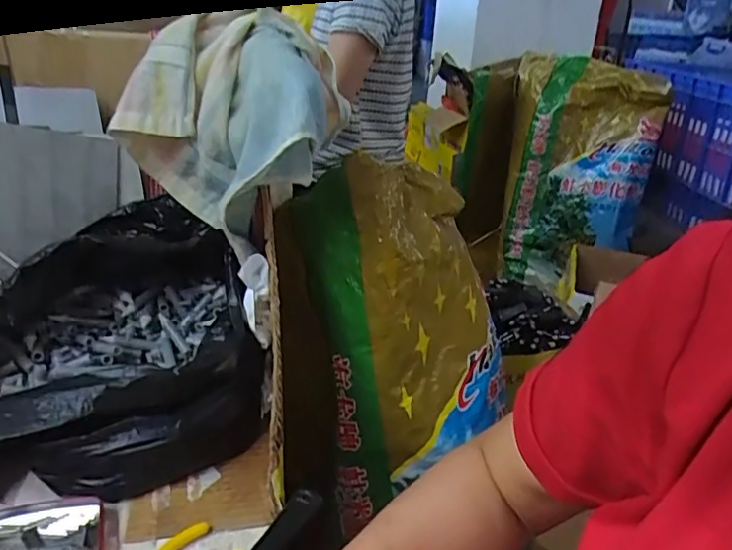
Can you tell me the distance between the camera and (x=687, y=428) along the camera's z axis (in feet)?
0.710

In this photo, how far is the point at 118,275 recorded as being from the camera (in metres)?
0.517

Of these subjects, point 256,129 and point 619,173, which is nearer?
point 256,129

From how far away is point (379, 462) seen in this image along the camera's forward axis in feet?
2.173

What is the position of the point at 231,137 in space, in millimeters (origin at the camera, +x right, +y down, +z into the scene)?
(-114, -116, 493)

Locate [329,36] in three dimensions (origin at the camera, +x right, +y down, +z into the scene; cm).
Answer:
(-6.6, -43.6, 106.0)

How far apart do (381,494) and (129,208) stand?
16.74 inches

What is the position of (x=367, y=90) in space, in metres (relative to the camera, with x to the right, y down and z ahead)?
(0.003, -0.366, 1.150)

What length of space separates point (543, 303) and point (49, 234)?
0.928m

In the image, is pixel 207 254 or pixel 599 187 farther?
pixel 599 187

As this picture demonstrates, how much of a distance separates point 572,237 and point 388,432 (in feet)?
4.203

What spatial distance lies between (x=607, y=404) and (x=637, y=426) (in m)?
0.017

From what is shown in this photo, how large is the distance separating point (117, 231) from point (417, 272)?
304 mm

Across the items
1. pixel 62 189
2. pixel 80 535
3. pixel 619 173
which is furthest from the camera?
pixel 619 173

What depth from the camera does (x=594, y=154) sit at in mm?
1713

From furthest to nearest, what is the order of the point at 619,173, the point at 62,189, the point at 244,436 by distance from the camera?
the point at 619,173 > the point at 62,189 > the point at 244,436

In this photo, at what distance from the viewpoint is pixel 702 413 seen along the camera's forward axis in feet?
0.695

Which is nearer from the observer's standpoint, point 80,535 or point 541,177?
point 80,535

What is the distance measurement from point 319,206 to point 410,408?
0.796ft

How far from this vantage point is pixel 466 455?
1.240 ft

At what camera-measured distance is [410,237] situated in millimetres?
605

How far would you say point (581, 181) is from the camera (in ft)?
5.684

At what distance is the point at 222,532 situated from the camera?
411mm
